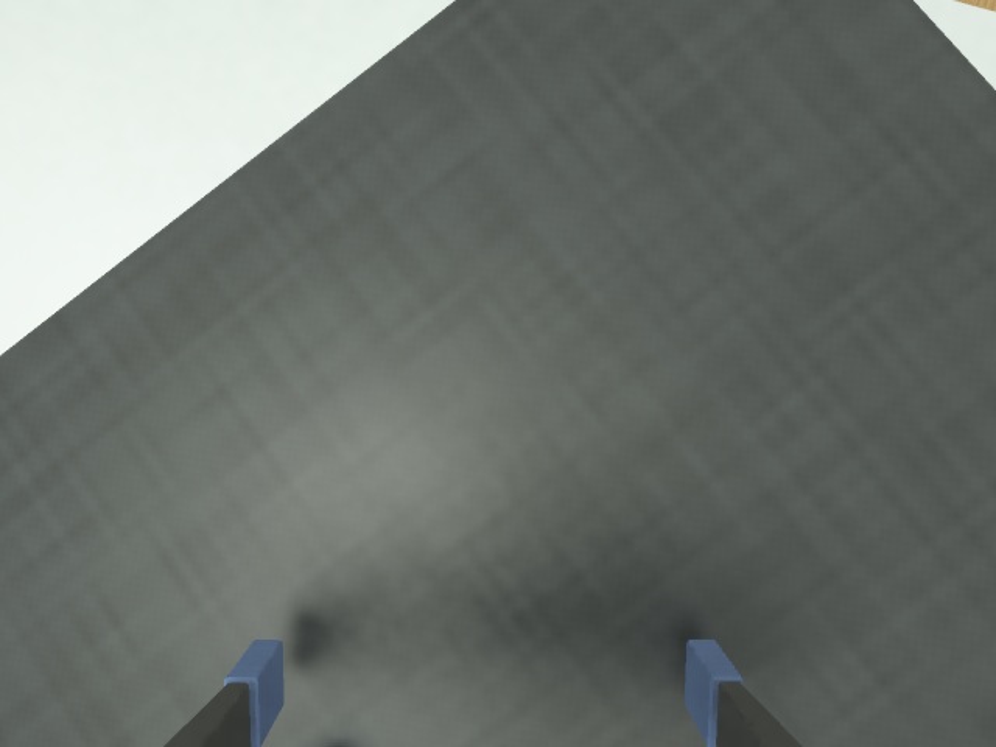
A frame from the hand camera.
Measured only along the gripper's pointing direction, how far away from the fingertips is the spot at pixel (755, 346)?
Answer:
I'd say 1.3 centimeters.
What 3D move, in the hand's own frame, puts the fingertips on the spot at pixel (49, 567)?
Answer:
I'd say 11.7 centimeters left, 1.7 centimeters up and 2.1 centimeters forward.
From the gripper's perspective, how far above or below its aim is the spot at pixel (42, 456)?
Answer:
That's 4.6 centimeters up, gripper frame.
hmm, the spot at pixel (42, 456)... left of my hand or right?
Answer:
Left, I think.
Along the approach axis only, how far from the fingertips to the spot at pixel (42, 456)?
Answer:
Looks like 2.6 centimeters.
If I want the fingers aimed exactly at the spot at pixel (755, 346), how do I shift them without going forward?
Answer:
Adjust 6.7 centimeters right and 7.6 centimeters up.
